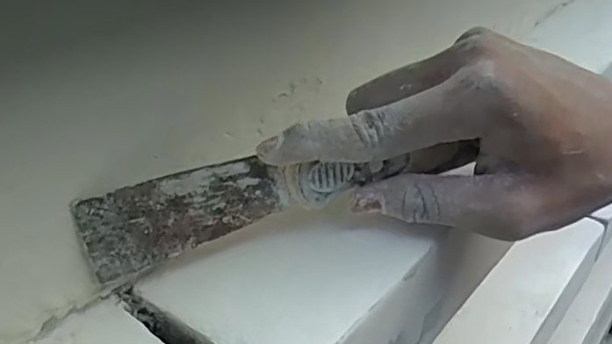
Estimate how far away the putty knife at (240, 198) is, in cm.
22.6
